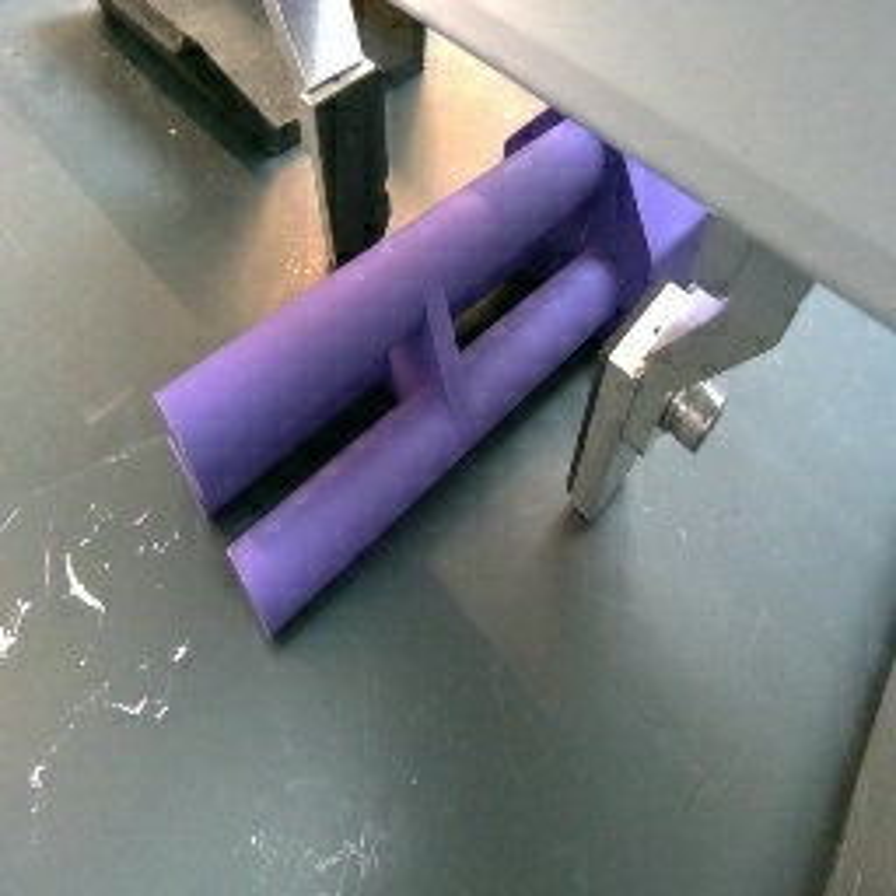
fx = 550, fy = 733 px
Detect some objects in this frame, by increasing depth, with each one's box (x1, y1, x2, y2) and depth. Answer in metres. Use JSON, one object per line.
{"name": "purple plastic double tube", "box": [158, 122, 616, 634], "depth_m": 0.106}
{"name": "black metal base plate", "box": [98, 0, 424, 154], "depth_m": 0.210}

